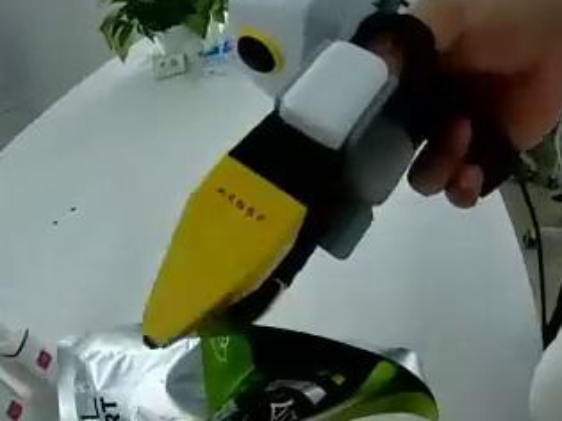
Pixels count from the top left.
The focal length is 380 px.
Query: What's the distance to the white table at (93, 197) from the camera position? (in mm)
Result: About 532mm.
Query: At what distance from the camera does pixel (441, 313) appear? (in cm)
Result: 28.8cm from the camera.
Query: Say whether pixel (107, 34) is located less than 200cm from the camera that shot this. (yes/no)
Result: Yes.
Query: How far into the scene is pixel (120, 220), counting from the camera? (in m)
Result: It's 0.467m away.
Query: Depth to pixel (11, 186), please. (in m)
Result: Close to 0.667m.
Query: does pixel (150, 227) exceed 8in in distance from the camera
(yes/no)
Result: Yes.
